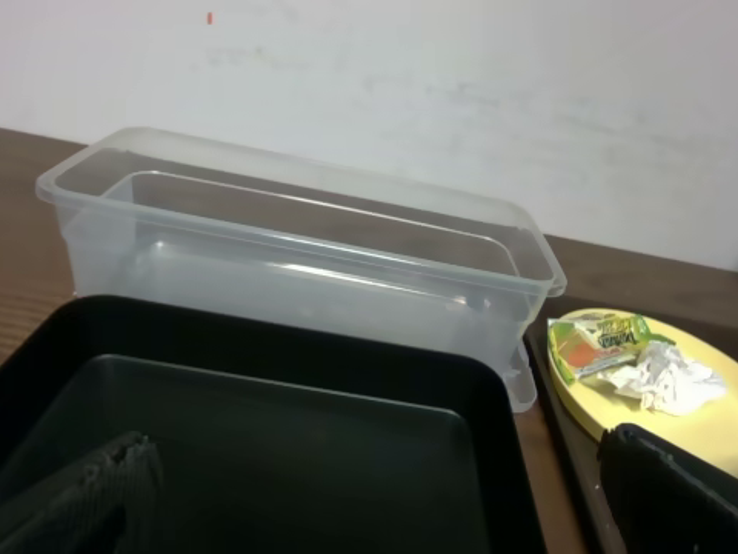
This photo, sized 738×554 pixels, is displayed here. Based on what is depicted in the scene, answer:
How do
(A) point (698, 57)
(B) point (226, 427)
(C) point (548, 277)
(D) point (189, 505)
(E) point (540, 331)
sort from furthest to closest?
(A) point (698, 57) > (E) point (540, 331) > (C) point (548, 277) > (B) point (226, 427) > (D) point (189, 505)

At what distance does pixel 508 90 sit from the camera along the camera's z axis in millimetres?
547

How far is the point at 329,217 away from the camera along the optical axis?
1.375 ft

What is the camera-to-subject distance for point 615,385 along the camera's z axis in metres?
0.357

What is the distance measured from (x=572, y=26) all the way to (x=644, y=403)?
38.2 centimetres

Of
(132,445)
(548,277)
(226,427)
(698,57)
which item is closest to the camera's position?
(132,445)

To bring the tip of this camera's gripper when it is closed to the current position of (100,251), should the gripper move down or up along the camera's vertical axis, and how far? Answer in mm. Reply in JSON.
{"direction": "up", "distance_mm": 49}

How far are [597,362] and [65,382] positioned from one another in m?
0.366

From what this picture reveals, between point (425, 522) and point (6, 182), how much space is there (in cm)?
49.5

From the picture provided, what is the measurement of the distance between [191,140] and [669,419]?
16.55 inches

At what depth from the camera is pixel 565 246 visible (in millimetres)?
606

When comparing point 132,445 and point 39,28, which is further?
point 39,28

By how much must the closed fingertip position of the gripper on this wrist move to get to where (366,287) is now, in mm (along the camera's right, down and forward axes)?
(-2, -28, 205)

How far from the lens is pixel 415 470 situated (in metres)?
0.289

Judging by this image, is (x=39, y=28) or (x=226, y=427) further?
(x=39, y=28)

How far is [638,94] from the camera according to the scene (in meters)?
0.542

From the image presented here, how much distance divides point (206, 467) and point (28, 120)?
53.4 cm

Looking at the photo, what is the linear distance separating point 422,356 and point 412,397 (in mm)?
33

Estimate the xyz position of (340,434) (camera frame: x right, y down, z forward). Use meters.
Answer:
(-0.017, 0.095, 0.301)

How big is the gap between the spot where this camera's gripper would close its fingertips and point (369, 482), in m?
0.198

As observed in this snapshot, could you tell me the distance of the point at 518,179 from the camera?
60.0 cm

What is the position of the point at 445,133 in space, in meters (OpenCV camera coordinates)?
(0.088, -0.166, 0.575)

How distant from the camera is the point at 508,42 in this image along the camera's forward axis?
20.55 inches

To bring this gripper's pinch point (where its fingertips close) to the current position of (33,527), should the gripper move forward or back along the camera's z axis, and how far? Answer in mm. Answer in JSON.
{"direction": "back", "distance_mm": 29}

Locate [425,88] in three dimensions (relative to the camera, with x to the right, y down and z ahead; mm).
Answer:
(62, -208, 551)

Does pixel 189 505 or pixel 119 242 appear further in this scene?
pixel 119 242

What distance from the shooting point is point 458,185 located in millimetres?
609
